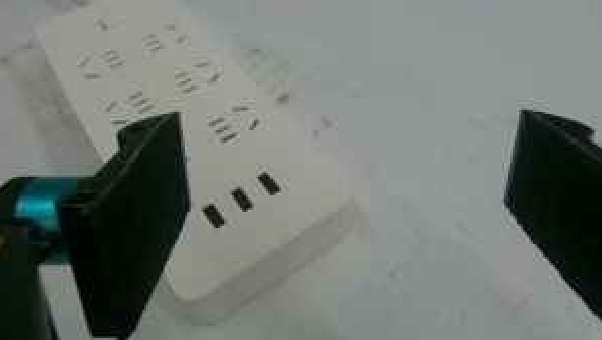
> closer to camera: the spot at (94, 62) or the spot at (598, 267)?
the spot at (598, 267)
> The spot at (572, 172) is less than 30 mm from camera, true? (Y/N)
N
> Estimate the camera's range to the spot at (430, 74).
approx. 280 mm
> Using depth, how far is the spot at (104, 82) from the spot at (489, 224)?
approx. 215 mm
> Can you tell if the spot at (104, 82) is closer to the camera than the spot at (474, 267)? (Y/N)
N
> Tell me how far into the scene the spot at (489, 224) sits, measured from the camera.
approx. 216 mm
